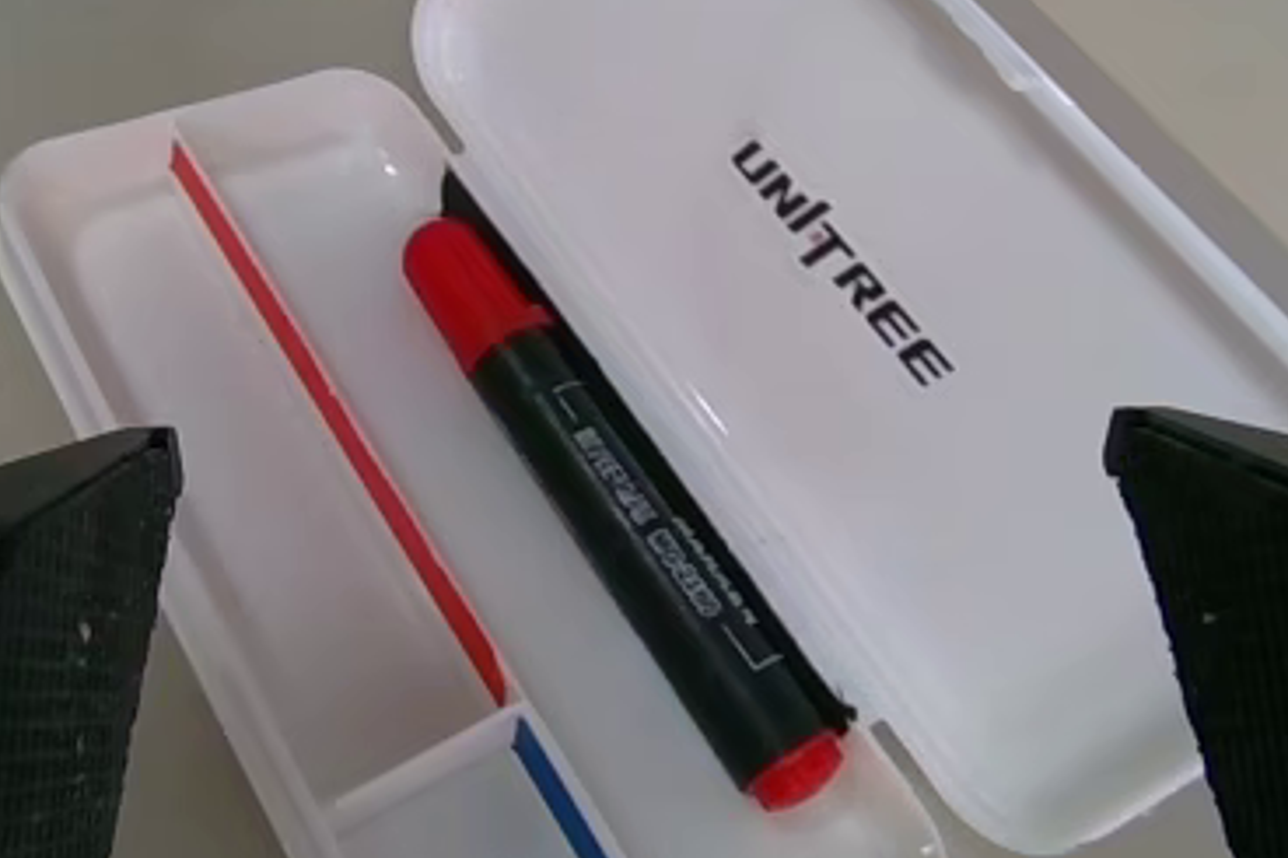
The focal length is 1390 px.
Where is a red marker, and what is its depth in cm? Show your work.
Position in the image: (617, 523)
Opposite edges: (415, 237), (822, 789)
Size in pixels = sqrt((822 - 415)^2 + (789 - 237)^2) = 686 px
Actual size: about 12.9 cm
Depth = focal length * actual size / size in pixels = 1390 * 12.9 / 686 = 26.1 cm
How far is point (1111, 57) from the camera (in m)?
0.42
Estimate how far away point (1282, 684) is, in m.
0.08
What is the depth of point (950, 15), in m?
0.23
